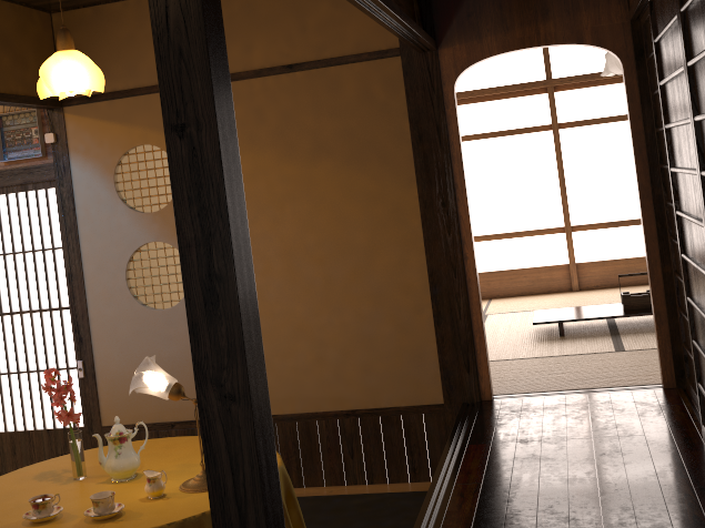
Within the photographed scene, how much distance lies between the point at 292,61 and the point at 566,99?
28.3 feet

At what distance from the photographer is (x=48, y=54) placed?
5.90 metres

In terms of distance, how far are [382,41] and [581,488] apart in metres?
2.75

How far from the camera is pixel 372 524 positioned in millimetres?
5195

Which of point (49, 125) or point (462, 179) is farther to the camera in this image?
point (49, 125)

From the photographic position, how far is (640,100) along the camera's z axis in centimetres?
532

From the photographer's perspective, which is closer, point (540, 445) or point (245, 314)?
point (245, 314)

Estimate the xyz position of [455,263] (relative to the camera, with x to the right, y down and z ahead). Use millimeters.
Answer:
(583, -6, 5618)

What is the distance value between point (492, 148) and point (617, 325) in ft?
21.5

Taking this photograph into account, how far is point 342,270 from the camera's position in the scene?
5.77m

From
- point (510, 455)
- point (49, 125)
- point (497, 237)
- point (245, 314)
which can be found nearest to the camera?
point (245, 314)

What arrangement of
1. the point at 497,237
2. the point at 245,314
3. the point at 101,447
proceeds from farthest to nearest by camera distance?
the point at 497,237 → the point at 101,447 → the point at 245,314

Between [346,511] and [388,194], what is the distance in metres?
1.76

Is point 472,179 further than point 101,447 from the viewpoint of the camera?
Yes

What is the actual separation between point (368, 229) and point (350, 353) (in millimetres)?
735

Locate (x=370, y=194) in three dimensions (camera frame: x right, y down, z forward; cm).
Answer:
(10, -40, 568)

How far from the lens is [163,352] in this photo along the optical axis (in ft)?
19.8

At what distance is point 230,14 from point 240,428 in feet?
14.2

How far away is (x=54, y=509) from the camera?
3645 millimetres

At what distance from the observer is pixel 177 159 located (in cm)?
179

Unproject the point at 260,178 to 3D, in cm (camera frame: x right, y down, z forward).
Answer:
(-55, -51, 581)

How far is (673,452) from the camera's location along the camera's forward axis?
4.37 metres

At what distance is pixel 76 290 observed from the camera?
6.12m
